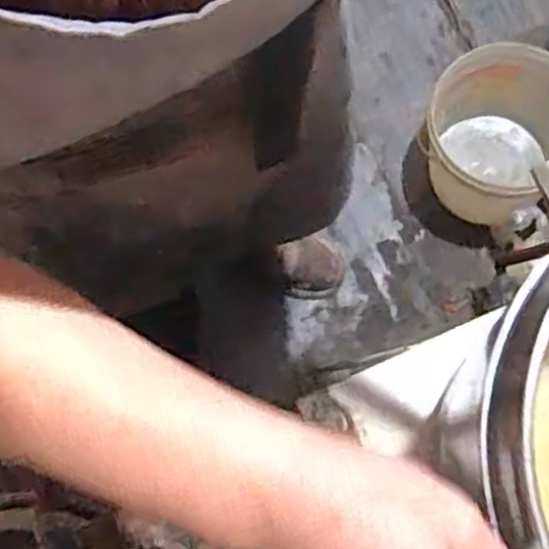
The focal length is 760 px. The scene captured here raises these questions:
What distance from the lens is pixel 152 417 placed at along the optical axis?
29.3 centimetres

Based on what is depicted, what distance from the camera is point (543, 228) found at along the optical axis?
1084 mm

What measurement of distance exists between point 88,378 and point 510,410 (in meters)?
0.18

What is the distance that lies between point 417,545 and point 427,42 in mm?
1153

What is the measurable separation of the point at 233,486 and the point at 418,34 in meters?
1.14

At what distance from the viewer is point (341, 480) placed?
0.27 metres

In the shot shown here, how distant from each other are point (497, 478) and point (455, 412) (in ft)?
0.68

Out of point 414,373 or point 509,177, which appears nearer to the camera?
point 414,373

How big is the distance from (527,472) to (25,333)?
8.11 inches

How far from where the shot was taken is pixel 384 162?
124.2 cm

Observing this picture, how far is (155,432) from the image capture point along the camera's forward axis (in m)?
0.29

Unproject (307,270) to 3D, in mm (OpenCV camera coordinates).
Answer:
(53, -7, 1204)

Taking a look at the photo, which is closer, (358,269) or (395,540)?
(395,540)

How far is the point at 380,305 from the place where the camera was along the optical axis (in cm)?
119.5

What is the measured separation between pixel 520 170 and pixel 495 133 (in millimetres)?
73

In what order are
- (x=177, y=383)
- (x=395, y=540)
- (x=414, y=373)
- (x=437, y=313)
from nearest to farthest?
(x=395, y=540) → (x=177, y=383) → (x=414, y=373) → (x=437, y=313)

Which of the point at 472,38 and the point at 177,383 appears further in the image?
the point at 472,38

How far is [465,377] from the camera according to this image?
0.53m

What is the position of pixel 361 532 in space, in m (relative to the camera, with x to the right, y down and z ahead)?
(0.030, 0.087, 0.253)

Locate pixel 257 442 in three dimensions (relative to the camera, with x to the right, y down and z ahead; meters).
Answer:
(-0.006, 0.063, 0.282)

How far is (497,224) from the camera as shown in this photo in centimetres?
116.6

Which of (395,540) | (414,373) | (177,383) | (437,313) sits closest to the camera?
(395,540)

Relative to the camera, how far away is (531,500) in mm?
296
